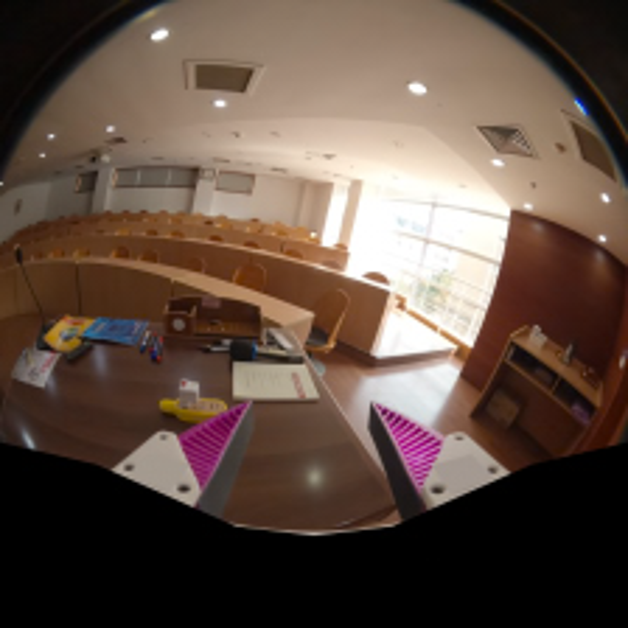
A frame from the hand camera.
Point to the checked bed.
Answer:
I can't see the checked bed here.
Can you tell how far the white paper sheet at column 276, row 379 is from the camera? Round it.
Answer:
75 cm.
Between the spot at column 388, row 256 and the spot at column 444, row 164, how far is it? Round it.
Answer:
354 cm.
Depth comparison between the spot at column 503, row 206 and the spot at column 262, row 399: which is farther?
Answer:
The spot at column 503, row 206.
How far away does the dark brown wooden table at column 309, row 421 sit from the point where this was shot? Round it.
Answer:
62 cm.
